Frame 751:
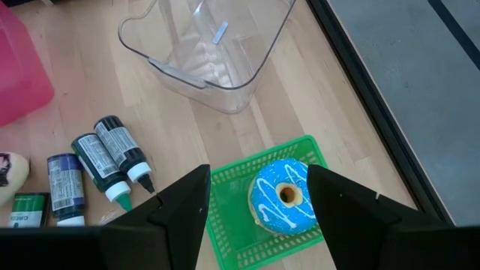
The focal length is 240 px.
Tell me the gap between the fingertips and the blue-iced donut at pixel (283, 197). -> 181 millimeters
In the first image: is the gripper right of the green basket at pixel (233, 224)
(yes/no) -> yes
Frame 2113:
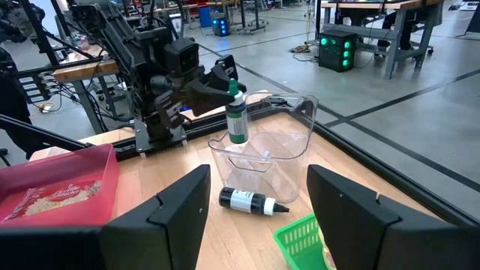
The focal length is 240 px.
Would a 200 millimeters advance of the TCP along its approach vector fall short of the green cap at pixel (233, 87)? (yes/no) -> yes
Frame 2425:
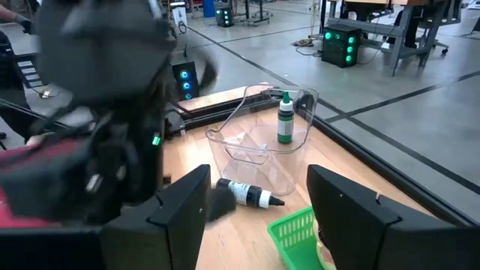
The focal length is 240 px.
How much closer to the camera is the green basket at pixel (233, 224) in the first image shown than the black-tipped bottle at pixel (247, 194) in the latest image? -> 92 millimeters
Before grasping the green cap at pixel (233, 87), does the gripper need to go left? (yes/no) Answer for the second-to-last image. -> yes
